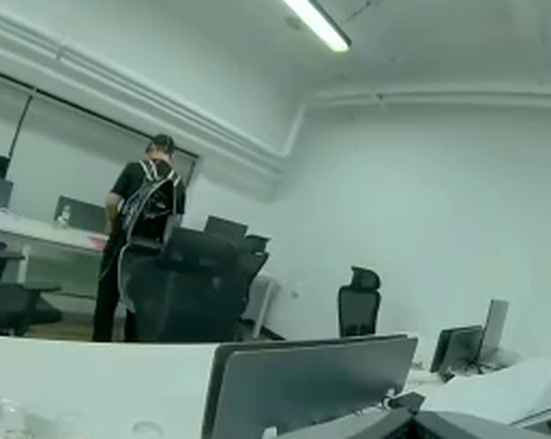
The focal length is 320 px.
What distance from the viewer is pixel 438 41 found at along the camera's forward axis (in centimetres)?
259.2

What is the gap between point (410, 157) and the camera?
2952 millimetres

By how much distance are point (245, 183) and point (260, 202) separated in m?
0.32

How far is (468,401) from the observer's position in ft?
1.10

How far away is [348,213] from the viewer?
335.1 centimetres

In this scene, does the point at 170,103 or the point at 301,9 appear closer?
the point at 301,9

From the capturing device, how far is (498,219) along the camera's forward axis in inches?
84.41

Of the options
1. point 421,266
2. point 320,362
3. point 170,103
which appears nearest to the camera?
point 320,362

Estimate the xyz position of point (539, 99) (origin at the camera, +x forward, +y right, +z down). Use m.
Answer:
(1.876, 1.908, -1.021)

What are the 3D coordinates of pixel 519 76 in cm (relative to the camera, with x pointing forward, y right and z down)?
(201.0, 182.6, -125.2)

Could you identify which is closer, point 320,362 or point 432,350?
point 320,362

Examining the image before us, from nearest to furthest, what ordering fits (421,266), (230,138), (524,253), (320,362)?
(320,362) < (524,253) < (421,266) < (230,138)

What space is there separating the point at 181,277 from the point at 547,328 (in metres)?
2.32

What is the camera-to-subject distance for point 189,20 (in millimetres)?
3174

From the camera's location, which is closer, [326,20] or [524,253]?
[524,253]

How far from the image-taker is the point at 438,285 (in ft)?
7.87

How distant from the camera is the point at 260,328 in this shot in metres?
3.84

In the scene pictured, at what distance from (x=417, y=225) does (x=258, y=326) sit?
220.1cm

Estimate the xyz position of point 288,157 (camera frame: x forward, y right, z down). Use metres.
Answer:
(3.840, 0.130, -0.711)

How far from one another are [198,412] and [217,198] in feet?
10.86

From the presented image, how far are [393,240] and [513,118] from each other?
5.168ft

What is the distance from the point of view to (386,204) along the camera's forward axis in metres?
3.01

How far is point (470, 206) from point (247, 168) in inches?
105.64
